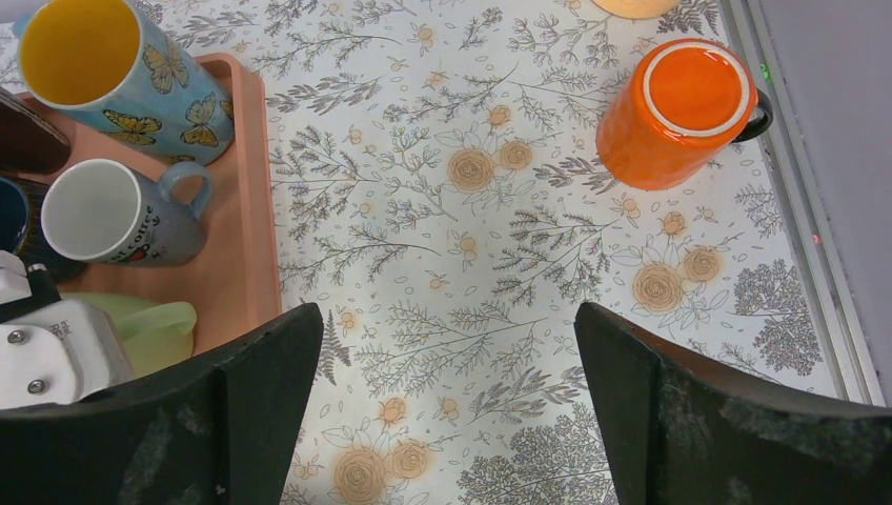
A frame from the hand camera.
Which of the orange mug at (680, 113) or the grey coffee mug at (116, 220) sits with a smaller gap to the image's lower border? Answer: the grey coffee mug
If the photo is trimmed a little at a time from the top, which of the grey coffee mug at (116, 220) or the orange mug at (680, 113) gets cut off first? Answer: the orange mug
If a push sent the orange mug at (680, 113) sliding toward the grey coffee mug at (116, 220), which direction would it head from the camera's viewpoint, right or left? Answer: left
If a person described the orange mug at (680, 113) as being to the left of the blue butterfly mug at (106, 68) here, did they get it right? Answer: no
